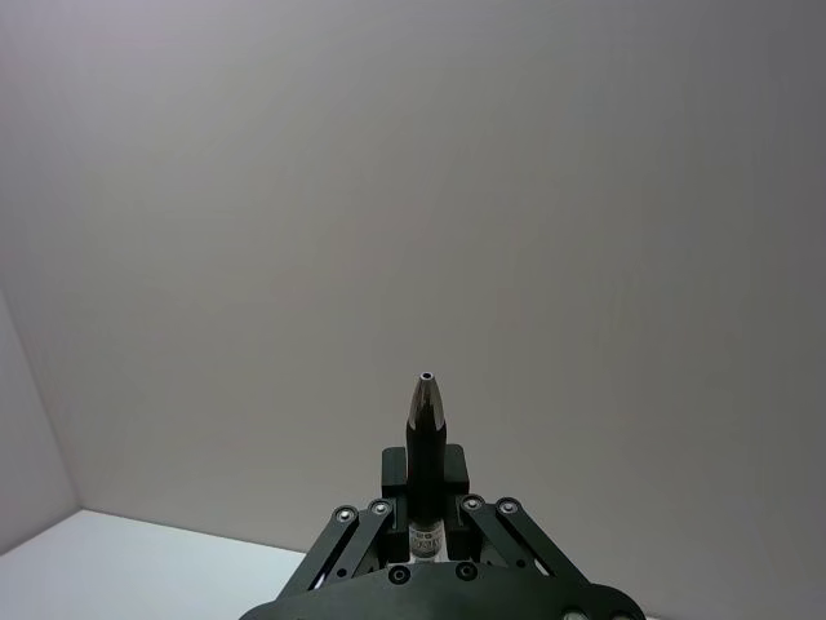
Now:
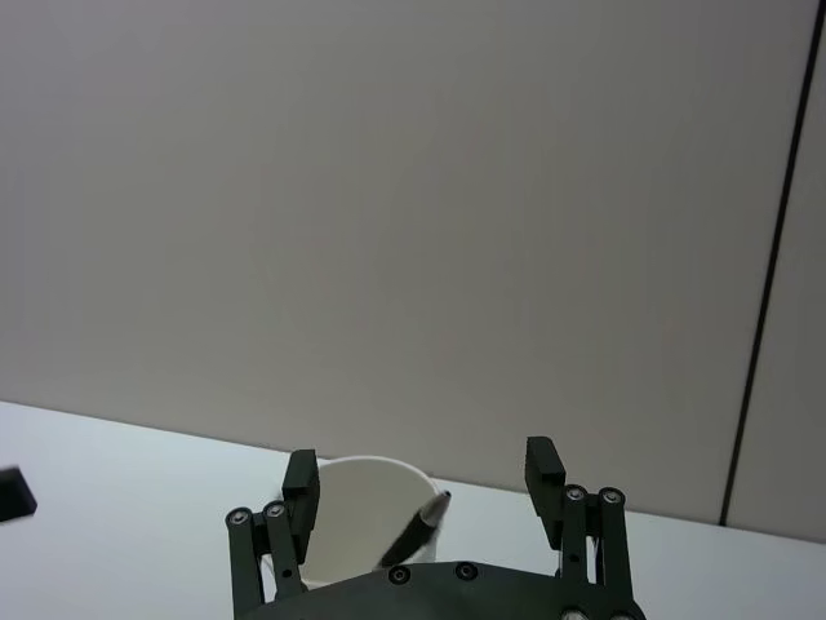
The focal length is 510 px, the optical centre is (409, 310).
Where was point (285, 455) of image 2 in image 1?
hidden
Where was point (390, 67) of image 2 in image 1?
[473, 235]
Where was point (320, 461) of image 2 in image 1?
hidden
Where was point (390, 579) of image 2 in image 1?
on the gripper
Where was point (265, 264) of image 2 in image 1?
[379, 404]
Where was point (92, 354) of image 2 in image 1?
[235, 485]
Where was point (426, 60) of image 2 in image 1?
[505, 227]
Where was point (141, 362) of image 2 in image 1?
[277, 491]
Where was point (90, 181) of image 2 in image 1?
[231, 342]
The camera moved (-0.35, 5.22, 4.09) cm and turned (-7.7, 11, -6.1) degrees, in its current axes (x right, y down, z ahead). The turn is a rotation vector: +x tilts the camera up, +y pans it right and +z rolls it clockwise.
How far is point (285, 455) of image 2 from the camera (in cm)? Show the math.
Match in image 1: hidden, so can't triangulate
Estimated depth ≈ 46.5 cm
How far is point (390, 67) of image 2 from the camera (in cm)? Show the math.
Match in image 1: (473, 235)
Lens distortion: small
With the camera's turn undone = (473, 235) rotated by (7.7, -11, 6.1) degrees = (387, 166)
Parallax in y = 166 - 67 = 99 px
Pixels from centre = 166 - 310 = -144 px
Depth = (focal length × move down - pixels from centre × move ahead) / parallax = (510 × 5.22 - (-144) × 4.09) / 99 = (2662.2 - (-588.96)) / 99 = 3251.16 / 99 = 32.8 cm
